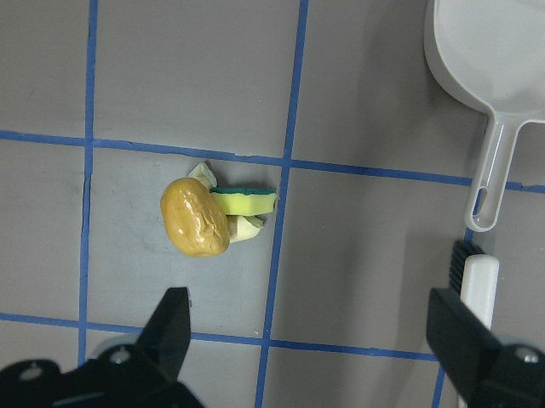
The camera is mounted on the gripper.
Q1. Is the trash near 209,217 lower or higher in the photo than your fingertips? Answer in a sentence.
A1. The trash near 209,217 is higher in the photo.

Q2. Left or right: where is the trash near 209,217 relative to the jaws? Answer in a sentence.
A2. The trash near 209,217 lies to the gripper's left.

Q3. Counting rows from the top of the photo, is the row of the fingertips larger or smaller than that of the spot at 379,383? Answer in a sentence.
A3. The row number is smaller for the fingertips.

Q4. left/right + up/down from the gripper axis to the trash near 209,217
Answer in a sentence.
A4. The alignment correction needed for the trash near 209,217 in the gripper's own frame is 91 mm left and 29 mm down.

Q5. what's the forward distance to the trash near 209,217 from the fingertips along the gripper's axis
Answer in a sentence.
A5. Along where the gripper points, the separation between its tips and the trash near 209,217 is 253 mm.

